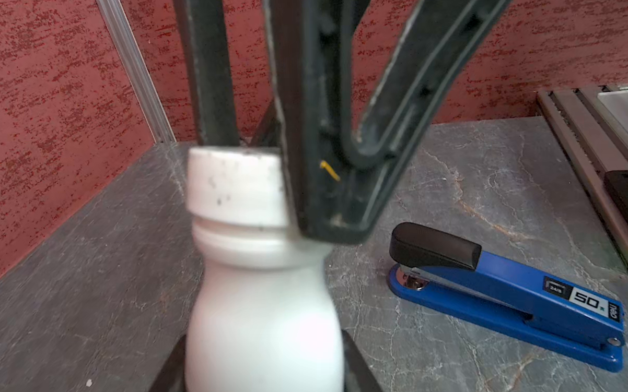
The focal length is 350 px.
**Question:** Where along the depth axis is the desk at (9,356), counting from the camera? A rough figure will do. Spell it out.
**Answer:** three hundred fifty-seven millimetres

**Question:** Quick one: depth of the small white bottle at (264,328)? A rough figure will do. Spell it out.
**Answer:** sixty-six millimetres

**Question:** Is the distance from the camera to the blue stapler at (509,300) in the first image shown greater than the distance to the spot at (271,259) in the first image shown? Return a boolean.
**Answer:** true

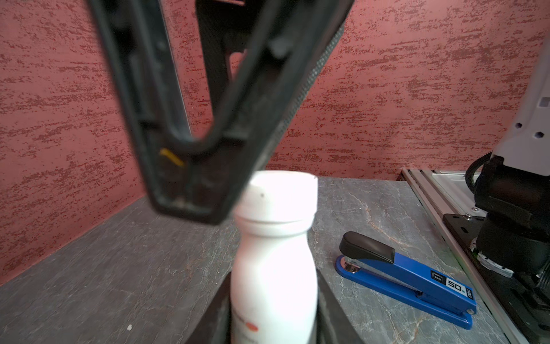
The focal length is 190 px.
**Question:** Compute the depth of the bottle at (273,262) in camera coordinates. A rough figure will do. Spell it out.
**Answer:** sixty-four millimetres

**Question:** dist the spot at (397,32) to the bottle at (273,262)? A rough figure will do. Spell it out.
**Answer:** five hundred ninety-one millimetres

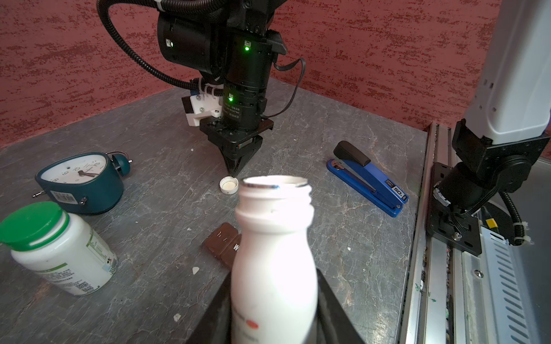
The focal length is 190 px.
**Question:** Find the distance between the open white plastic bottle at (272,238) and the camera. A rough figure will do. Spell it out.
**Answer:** sixty-five millimetres

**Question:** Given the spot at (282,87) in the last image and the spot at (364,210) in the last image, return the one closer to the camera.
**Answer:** the spot at (364,210) in the last image

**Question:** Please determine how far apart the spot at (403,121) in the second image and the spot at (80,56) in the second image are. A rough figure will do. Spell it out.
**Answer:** seven hundred ninety-three millimetres

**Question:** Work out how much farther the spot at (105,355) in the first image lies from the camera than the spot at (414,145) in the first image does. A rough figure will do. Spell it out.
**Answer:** two hundred seventy-one millimetres

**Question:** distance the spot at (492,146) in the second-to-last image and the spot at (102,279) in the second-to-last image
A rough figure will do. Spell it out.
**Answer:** eight hundred seventy-five millimetres

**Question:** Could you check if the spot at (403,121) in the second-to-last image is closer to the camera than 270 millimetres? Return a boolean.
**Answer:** false

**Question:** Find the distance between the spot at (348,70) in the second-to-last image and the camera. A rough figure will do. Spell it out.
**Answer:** five hundred eleven millimetres

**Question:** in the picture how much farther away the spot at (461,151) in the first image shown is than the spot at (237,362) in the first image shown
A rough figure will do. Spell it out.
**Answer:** four hundred twenty-nine millimetres

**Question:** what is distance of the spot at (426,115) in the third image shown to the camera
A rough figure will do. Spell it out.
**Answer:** five hundred seventy-eight millimetres

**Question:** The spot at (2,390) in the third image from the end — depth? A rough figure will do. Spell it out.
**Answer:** three hundred twenty-seven millimetres

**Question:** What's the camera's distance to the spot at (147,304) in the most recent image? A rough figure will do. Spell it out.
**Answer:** two hundred twenty-three millimetres

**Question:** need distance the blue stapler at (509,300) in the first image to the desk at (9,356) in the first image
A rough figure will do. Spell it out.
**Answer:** four hundred seventy-nine millimetres

